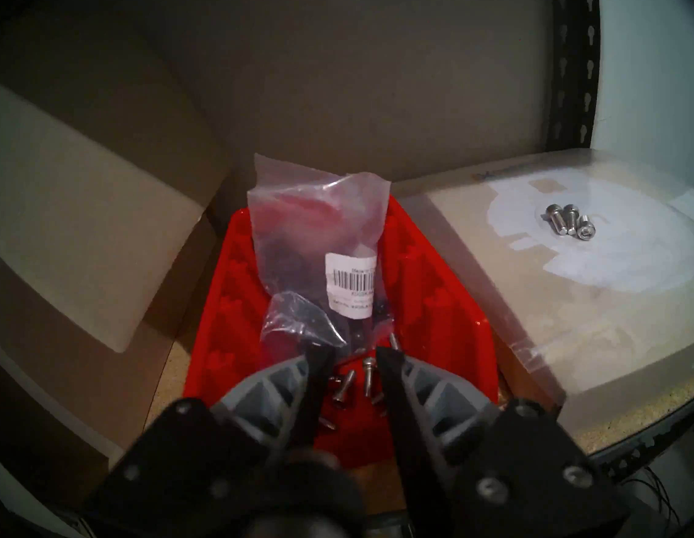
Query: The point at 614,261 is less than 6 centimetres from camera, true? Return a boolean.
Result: False
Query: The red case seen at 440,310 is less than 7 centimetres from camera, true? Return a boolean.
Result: False
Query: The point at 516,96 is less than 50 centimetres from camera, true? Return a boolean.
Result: True
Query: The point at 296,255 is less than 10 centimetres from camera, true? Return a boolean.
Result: False
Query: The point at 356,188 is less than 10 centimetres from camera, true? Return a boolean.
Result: False
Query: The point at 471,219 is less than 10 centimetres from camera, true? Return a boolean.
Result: False
